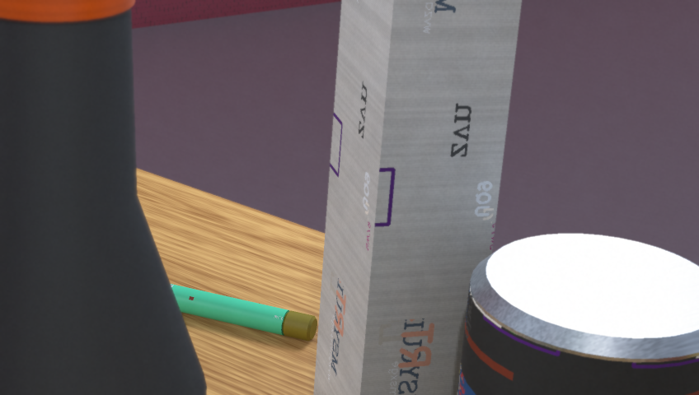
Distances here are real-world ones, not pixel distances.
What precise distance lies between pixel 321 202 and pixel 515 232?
32.2cm

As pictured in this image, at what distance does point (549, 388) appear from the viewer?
38.9 cm

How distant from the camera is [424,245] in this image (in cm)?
44.3

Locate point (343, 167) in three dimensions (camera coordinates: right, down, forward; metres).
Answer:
(-0.002, -0.009, 0.464)

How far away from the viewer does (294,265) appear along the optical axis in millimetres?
670

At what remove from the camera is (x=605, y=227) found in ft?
8.02

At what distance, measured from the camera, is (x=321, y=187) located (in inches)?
99.18

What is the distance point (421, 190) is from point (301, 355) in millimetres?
175

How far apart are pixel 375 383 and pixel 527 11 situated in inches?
130.74

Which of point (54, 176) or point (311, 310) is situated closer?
point (54, 176)

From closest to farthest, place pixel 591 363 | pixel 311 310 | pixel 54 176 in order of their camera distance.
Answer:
pixel 54 176
pixel 591 363
pixel 311 310

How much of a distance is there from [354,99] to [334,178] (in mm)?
35

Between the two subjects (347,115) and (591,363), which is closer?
(591,363)

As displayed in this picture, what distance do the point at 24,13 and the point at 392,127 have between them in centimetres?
19.5

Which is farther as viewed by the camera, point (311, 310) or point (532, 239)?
point (311, 310)

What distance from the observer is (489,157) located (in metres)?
0.44

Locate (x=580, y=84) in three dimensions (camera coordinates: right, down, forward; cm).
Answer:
(49.1, -24.1, 317.0)

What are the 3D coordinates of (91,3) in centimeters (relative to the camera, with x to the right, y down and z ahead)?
(-4.2, -3.2, 24.4)

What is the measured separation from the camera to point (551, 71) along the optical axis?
3244 millimetres

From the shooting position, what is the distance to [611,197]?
8.430 ft

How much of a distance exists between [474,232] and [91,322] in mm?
205

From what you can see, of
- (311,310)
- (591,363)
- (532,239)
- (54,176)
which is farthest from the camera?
(311,310)

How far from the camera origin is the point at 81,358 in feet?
0.85
